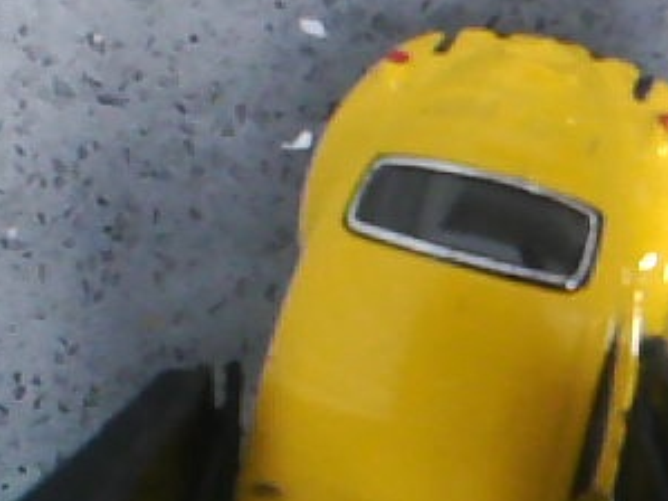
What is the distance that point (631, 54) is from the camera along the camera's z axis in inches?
5.43

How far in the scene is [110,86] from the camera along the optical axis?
0.540ft

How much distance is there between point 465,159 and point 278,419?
0.03 meters

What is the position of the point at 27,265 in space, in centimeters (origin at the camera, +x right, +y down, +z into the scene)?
(-4.7, 0.2, 17.3)

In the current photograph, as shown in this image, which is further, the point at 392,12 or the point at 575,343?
the point at 392,12

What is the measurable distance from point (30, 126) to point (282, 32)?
43 millimetres

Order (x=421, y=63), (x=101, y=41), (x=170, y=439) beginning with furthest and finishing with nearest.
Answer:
(x=101, y=41)
(x=421, y=63)
(x=170, y=439)

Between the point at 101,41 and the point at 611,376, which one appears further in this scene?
the point at 101,41

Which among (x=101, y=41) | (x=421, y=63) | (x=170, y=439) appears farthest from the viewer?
(x=101, y=41)

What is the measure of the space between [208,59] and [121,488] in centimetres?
8.1

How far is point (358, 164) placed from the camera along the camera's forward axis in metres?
0.12

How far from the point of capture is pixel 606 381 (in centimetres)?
11.2

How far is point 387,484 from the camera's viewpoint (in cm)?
11.1

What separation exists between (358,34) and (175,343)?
0.174 ft

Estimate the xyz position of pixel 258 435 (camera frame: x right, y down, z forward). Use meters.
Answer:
(-0.008, 0.019, 0.117)

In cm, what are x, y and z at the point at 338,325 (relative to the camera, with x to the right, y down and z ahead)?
(0.1, 0.8, 11.4)

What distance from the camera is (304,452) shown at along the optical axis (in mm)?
114

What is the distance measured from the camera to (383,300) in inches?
4.46

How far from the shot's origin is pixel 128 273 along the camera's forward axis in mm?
167

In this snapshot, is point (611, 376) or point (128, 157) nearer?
point (611, 376)

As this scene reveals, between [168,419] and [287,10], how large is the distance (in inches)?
2.73

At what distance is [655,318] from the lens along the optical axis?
0.12 meters
